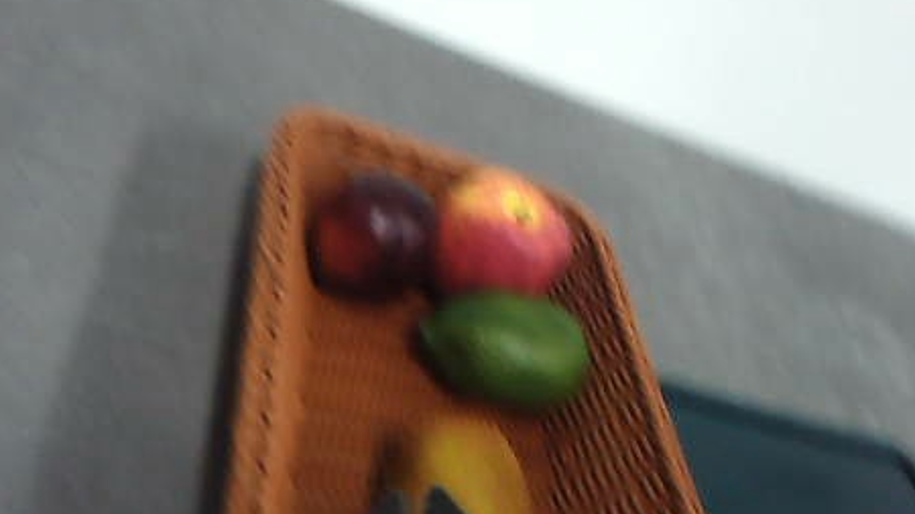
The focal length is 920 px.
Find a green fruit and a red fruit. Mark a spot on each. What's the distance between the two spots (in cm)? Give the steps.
Green fruit: at (505, 346), depth ~ 41.5 cm
Red fruit: at (373, 232), depth ~ 42.2 cm
Gap in the image plane ~ 7.9 cm
Depth gap = 42.2 - 41.5 = 0.7 cm
Straight-line distance = sqrt(gap in the image plane**2 + depth gap**2) = sqrt(7.9**2 + 0.7**2) = 7.9 cm
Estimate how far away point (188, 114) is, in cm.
53.1
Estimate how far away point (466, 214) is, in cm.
44.9
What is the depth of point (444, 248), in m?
0.452
